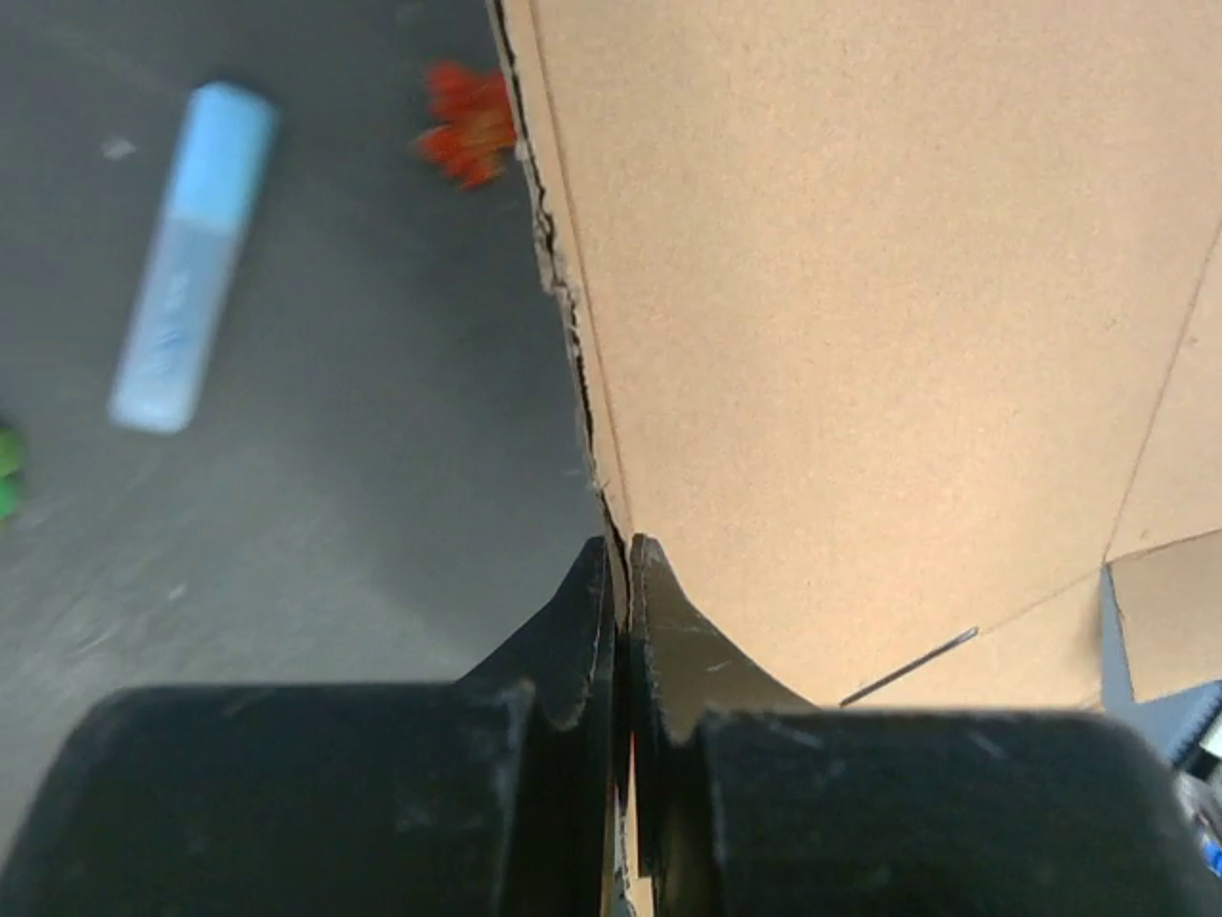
1. how long is the light blue marker actually, not in the image
Measure in cm. No need to be exact. Spell it out.
Twelve centimetres.
2. What's the distance from my viewpoint to the light blue marker, in cm? No need to be exact. Spell it out.
Twenty-six centimetres.
